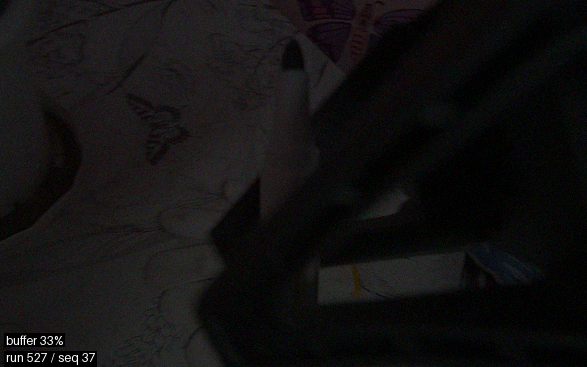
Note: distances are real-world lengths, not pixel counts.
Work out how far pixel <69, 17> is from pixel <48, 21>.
24 mm
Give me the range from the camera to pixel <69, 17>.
334 mm
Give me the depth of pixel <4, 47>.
133 mm
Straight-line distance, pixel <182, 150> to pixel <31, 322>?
184 mm
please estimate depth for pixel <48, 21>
317 mm
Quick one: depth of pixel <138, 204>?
263 mm
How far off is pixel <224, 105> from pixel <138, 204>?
168 mm
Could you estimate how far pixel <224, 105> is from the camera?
374 mm
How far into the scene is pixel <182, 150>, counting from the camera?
312 mm
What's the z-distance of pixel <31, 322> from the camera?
190 mm
